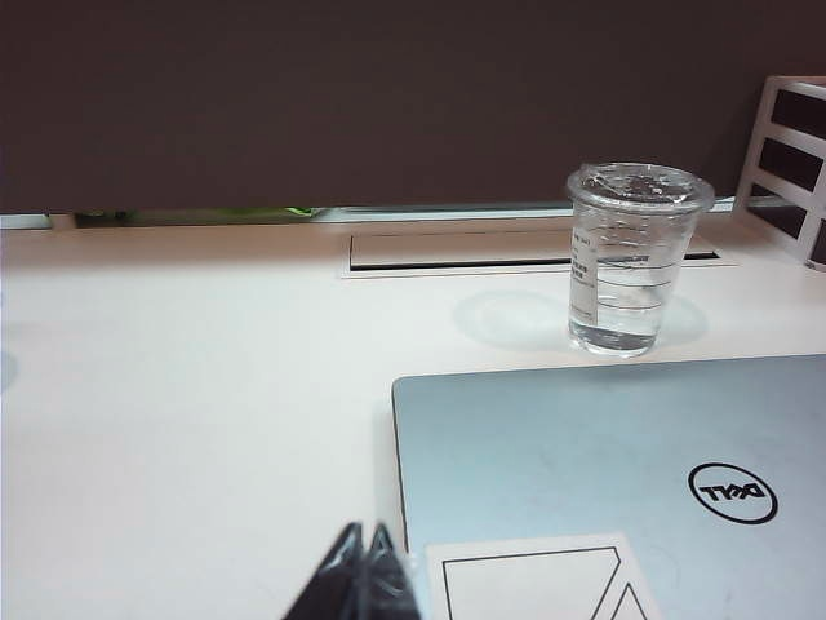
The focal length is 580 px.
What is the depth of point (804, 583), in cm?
24.3
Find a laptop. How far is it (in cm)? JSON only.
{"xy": [695, 459], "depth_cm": 30.7}
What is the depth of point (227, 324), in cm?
46.8
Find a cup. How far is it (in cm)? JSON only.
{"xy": [635, 209], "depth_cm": 36.7}
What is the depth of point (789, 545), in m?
0.26
